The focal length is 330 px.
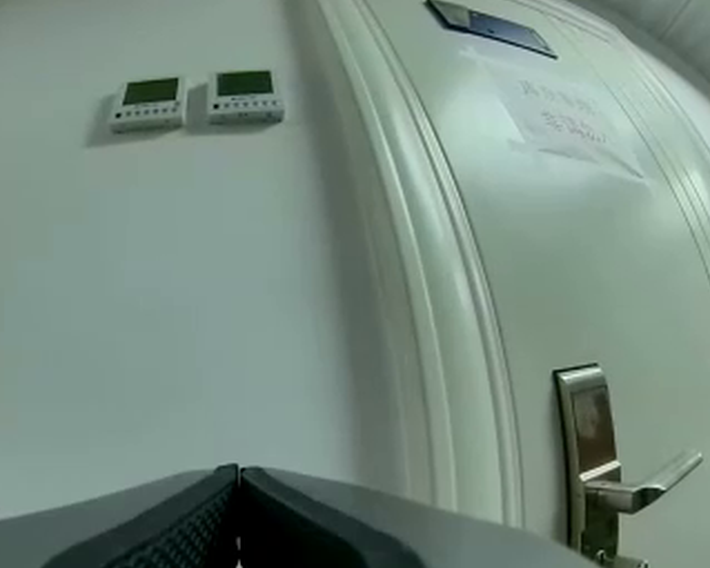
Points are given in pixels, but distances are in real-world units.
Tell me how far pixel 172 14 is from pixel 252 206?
44.1 centimetres

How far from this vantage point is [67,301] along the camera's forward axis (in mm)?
217

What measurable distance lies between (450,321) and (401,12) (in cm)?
61.1

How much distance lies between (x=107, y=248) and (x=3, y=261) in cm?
11.8

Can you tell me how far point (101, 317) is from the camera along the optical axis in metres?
0.223

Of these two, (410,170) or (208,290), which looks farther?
(410,170)

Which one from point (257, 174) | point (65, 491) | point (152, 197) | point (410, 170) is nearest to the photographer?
point (65, 491)

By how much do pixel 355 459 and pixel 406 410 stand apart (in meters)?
0.056

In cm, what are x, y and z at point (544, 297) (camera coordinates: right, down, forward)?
(20.8, 1.3, 37.4)

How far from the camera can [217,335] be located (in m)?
0.251

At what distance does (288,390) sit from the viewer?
0.252 meters

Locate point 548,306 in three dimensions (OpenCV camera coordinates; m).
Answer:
(0.212, 0.022, 0.372)

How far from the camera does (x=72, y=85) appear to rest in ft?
1.021

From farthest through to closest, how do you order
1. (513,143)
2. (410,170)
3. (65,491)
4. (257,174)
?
(513,143) → (410,170) → (257,174) → (65,491)

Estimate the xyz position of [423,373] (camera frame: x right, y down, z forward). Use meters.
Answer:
(0.053, 0.065, 0.256)

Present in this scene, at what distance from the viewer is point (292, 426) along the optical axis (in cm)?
24.3

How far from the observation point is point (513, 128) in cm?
49.0

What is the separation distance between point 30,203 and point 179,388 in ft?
0.859

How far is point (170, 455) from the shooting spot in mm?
204

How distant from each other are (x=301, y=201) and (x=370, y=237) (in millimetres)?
75

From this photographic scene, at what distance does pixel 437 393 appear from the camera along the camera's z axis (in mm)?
254

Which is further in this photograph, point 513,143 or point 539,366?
point 513,143

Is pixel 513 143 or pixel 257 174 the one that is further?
pixel 513 143
